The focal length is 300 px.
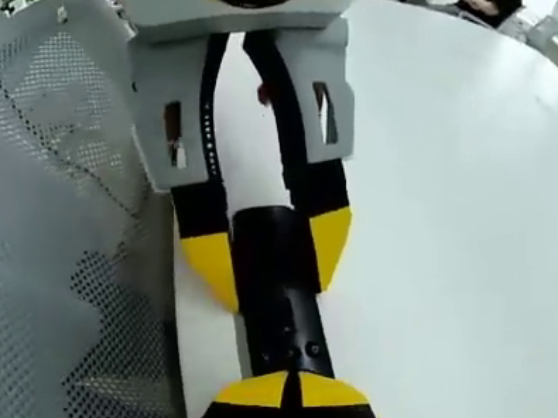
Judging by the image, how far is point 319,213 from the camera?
13.4cm

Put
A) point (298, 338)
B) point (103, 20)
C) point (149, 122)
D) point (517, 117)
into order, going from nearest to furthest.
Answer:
1. point (149, 122)
2. point (298, 338)
3. point (103, 20)
4. point (517, 117)

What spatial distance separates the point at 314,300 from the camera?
0.495 ft

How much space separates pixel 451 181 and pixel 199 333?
0.216m

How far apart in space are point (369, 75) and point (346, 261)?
0.241 m

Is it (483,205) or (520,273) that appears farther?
(483,205)

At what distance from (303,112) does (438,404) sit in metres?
0.165

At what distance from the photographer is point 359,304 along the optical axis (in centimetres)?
15.6

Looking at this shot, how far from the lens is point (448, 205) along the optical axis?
200 mm

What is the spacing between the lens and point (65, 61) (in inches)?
6.63

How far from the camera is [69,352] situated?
0.427 ft

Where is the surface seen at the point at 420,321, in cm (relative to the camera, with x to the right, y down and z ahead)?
(8.1, 6.4, 14.9)

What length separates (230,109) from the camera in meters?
0.255

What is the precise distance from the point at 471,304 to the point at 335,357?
9.6 centimetres

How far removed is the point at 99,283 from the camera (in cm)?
17.1

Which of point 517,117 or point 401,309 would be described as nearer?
point 401,309

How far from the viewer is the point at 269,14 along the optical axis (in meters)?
0.086

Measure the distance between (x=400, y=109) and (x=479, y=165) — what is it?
0.096m

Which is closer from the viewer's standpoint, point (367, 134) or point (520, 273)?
point (520, 273)

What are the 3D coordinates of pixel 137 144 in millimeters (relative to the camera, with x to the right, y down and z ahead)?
(-58, -27, 111)

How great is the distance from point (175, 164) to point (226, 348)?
94mm

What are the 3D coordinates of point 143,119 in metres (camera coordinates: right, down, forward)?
(-0.054, -0.036, 0.107)

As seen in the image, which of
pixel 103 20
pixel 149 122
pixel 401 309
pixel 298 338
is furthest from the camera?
pixel 103 20
